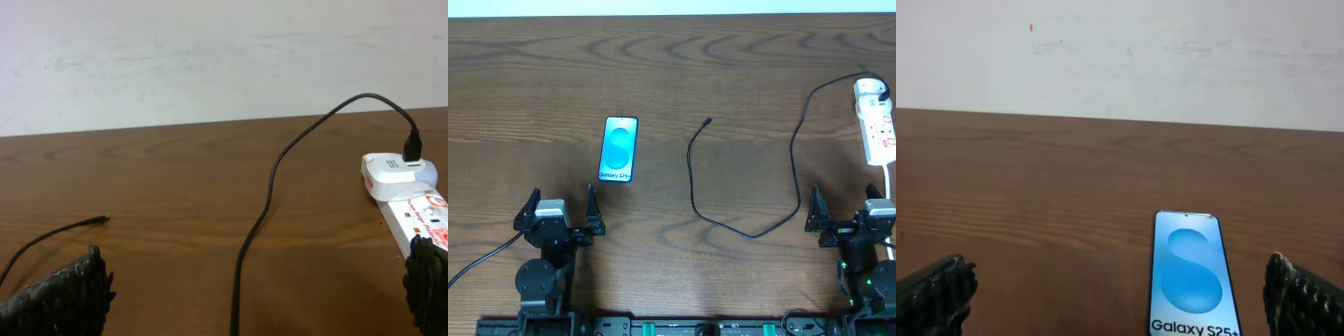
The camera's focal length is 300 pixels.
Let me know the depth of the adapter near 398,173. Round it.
30 cm
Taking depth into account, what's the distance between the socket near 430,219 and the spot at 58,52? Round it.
66 cm
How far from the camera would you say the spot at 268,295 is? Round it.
27 cm
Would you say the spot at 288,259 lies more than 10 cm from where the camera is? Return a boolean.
true
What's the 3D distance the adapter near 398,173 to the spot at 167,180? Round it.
31 cm
